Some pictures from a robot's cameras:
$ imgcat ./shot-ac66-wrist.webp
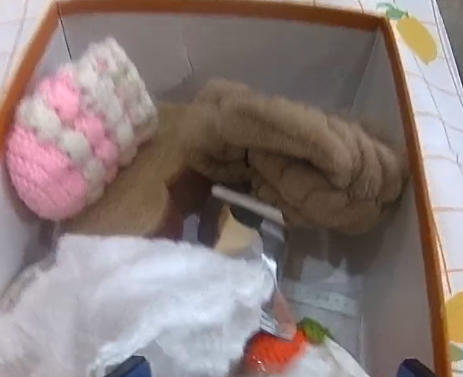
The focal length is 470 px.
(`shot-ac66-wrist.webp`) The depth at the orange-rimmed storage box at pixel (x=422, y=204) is 20.3 cm.
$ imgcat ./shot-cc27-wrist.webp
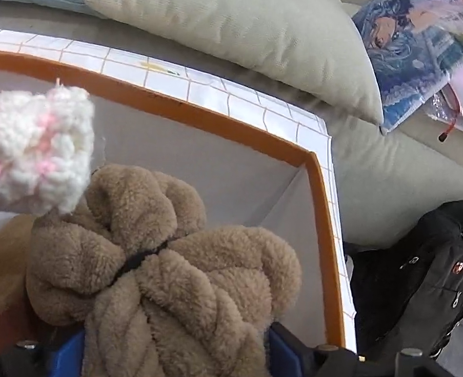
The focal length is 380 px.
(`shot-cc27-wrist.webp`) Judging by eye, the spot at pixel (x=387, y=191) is 68.5 cm from the camera.
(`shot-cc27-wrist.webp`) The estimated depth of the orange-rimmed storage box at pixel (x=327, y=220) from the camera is 19.7 cm.
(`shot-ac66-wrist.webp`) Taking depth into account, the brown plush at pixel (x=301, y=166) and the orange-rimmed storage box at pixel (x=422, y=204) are 5.8 cm apart.
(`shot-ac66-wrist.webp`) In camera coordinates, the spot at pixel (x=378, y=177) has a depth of 21.2 cm.
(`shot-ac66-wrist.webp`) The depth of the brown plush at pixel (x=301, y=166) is 22.2 cm.
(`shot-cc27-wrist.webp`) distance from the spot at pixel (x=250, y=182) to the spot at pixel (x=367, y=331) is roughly 58.7 cm
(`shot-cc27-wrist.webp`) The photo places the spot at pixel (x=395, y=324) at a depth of 64.4 cm.
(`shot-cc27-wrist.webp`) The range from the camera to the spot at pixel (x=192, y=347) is 10.4 cm.
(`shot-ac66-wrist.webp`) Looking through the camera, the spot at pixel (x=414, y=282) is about 20.4 cm away.
